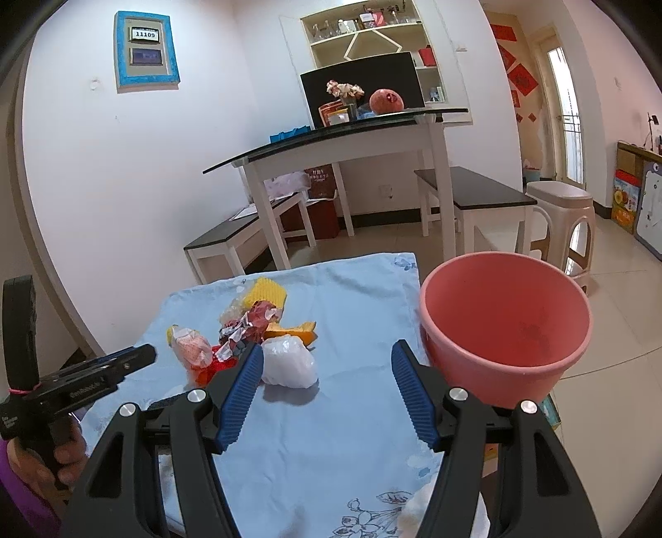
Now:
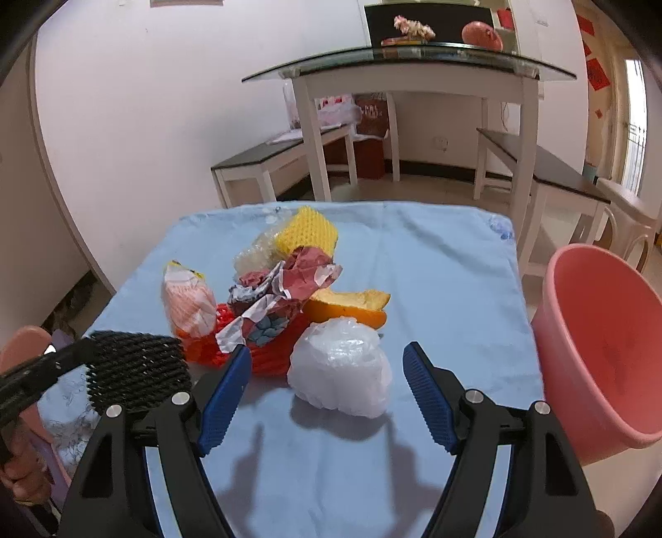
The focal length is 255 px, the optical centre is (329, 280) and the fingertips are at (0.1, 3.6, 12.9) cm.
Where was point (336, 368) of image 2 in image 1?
[279, 356]
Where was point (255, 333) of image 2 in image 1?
[236, 351]
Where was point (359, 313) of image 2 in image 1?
[295, 333]
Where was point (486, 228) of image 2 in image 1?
[391, 265]
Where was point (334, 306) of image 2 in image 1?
[280, 332]
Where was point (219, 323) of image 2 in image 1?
[214, 356]
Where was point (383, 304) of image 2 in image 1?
[313, 328]
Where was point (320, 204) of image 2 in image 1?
[273, 273]
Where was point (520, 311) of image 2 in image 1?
[407, 315]
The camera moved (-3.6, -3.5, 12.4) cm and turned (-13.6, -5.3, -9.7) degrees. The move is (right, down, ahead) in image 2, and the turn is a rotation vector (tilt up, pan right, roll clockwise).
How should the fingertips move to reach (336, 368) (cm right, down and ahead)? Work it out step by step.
Same point in image 1: (279, 356)
Lens distortion: small
Corrected for the turn = (279, 356) rotated by (13.6, 5.3, 9.7) degrees = (298, 286)
Disparity in y = 286 - 368 = -82 px
Pixels from centre = 286 - 280 = 6 px
Depth = (focal length * move down - pixels from centre * move ahead) / disparity = (255 * (-3.5) - 6 * 12.4) / (-82) = (-892.5 - 74.4) / (-82) = -966.9 / (-82) = 11.8 cm
Right of the camera = (x - centre x) * depth / focal length = (336 - 329) * 11.8 / 255 = 0.3 cm
Down from the camera = (y - centre y) * depth / focal length = (368 - 280) * 11.8 / 255 = 4.1 cm
From the fingertips = (right, down, depth) - fingertips = (0.3, 4.1, 11.8) - (0.1, 3.6, 12.9) = (0.2, 0.5, -1.1) cm
Between the fingers? yes
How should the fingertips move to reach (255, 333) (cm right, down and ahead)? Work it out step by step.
Same point in image 1: (236, 351)
Lens distortion: too large to triangulate
Estimated depth ≈ 15.1 cm
Right of the camera ≈ -4.6 cm
Down from the camera ≈ 3.3 cm
From the fingertips = (right, down, depth) - fingertips = (-4.6, 3.3, 15.1) - (0.1, 3.6, 12.9) = (-4.7, -0.3, 2.2) cm
Between the fingers? no
